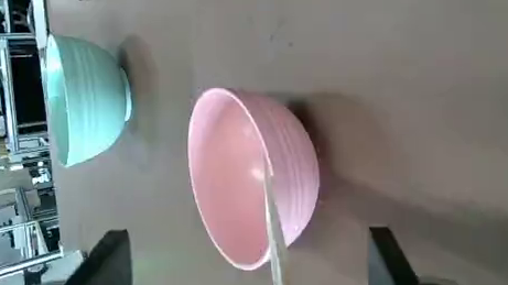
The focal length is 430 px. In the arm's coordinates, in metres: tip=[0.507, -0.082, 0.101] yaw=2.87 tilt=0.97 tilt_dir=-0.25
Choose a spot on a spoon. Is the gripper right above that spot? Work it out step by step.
Spoon: at (274, 237)
Going straight down, the gripper lands at: (433, 174)
Gap right in the picture ≈ -0.022 m
Gap up in the picture ≈ -0.019 m
Picture right, in the arm's axes = (cos(yaw), sin(yaw)) = (cos(2.87), sin(2.87)) = (-0.963, 0.268)
Picture up, in the arm's axes = (-sin(yaw), cos(yaw)) = (-0.268, -0.963)
Move = gap right * picture right + gap up * picture up = -0.022 * (-0.963, 0.268) + (-0.019) * (-0.268, -0.963) = (0.026, 0.012) m
Target = tip + move = (0.507, -0.082) + (0.026, 0.012) = (0.533, -0.070) m
Length of the move = sqrt(0.026^2 + 0.012^2) = 0.029 m
Lined up (within 0.02 m)? 0.029 >= 0.02, so no
